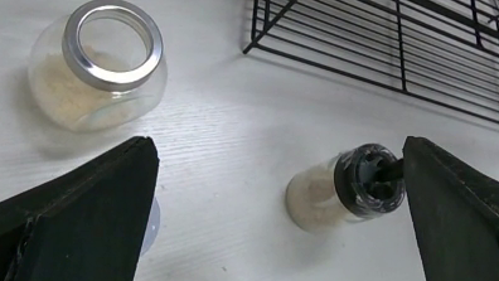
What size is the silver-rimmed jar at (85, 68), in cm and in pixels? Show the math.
Real size: about 10.6 cm
Edges: (30, 87), (162, 44)
Size in pixels = sqrt((162 - 30)^2 + (87 - 44)^2) = 139 px
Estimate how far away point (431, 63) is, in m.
0.687
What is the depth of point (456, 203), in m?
0.102
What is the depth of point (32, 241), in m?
0.078
